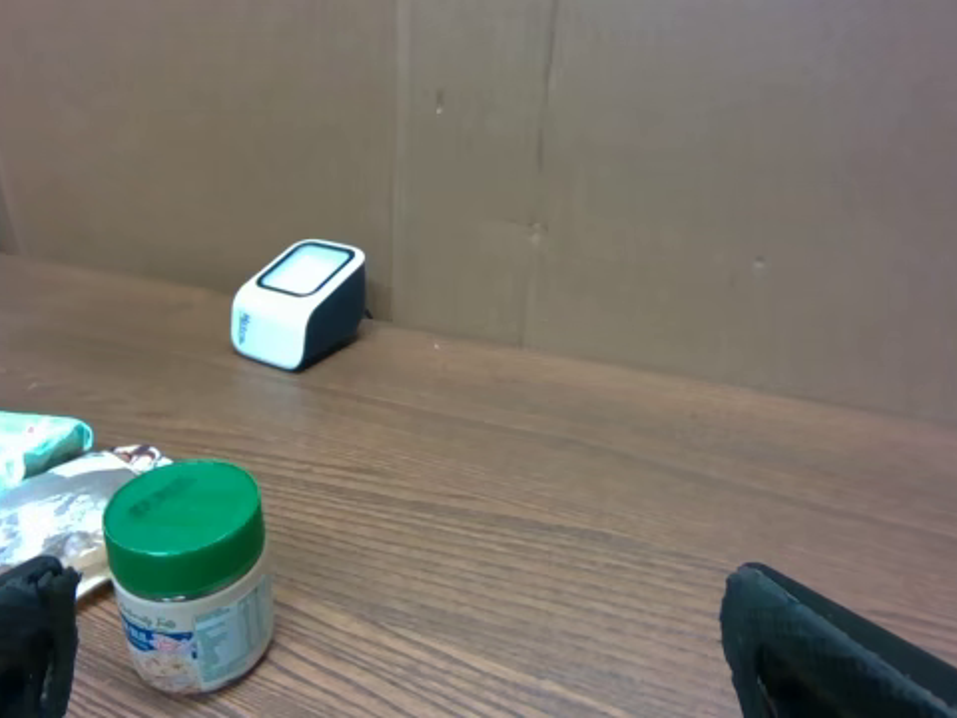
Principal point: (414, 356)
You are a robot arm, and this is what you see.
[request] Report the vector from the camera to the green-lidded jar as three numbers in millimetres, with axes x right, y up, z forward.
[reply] (-96, -69, 269)
